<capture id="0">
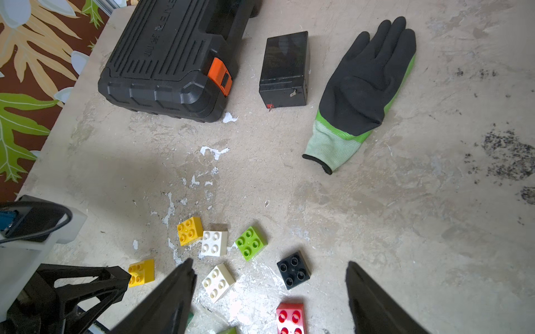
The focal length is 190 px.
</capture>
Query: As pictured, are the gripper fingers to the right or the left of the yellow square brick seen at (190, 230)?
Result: Right
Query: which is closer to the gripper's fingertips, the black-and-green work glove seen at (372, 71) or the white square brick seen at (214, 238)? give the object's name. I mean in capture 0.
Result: The white square brick
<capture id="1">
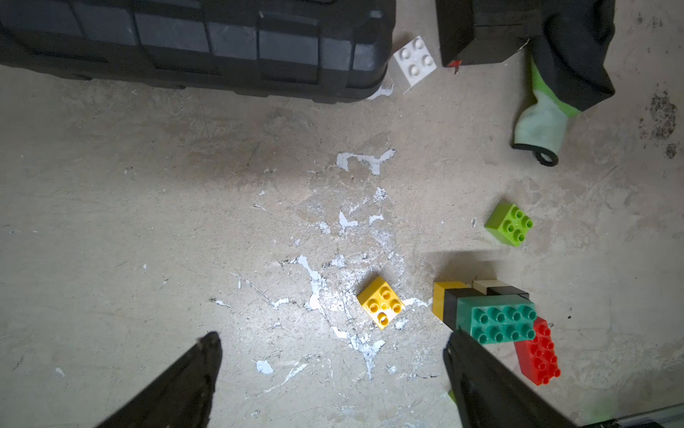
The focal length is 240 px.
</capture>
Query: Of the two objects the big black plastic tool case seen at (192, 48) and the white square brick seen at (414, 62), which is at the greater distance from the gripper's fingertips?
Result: The white square brick
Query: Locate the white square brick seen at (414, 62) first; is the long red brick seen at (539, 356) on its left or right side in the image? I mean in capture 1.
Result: Right
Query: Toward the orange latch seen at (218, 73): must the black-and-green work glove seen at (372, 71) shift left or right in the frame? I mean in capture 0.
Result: Left
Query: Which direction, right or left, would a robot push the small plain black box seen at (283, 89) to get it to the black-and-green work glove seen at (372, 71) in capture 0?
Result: Right
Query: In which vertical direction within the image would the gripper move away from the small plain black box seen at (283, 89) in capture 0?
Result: Down
